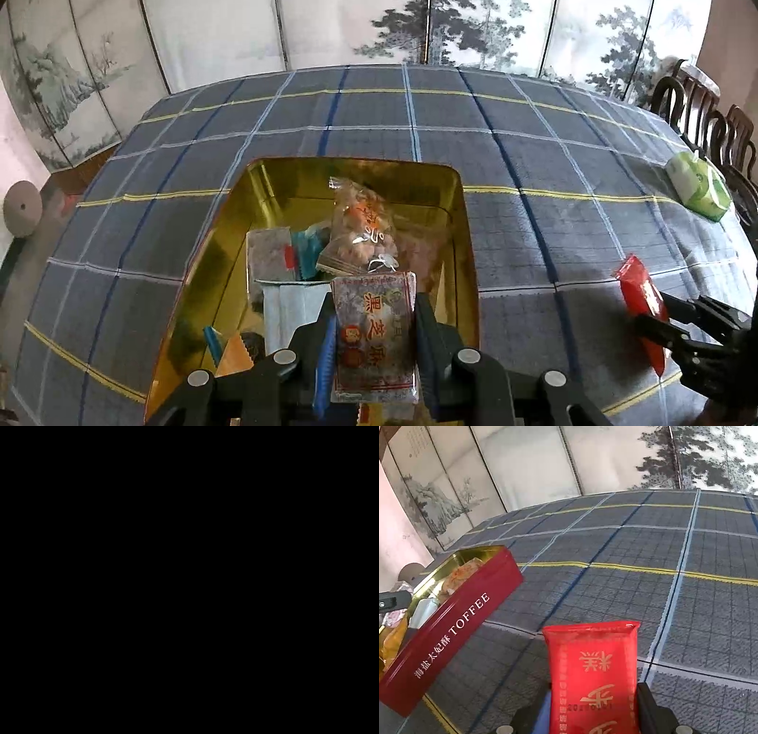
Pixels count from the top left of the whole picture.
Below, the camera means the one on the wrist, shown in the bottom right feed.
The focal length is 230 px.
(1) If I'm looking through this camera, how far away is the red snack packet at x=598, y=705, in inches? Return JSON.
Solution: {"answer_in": 3.8}
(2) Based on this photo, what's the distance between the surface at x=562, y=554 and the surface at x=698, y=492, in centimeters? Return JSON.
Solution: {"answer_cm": 34.5}
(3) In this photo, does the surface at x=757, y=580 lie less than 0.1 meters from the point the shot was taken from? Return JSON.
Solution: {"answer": false}
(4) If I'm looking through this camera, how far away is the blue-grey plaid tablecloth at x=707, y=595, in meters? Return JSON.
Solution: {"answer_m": 0.167}
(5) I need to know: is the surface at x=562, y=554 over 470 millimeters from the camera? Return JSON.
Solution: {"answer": false}
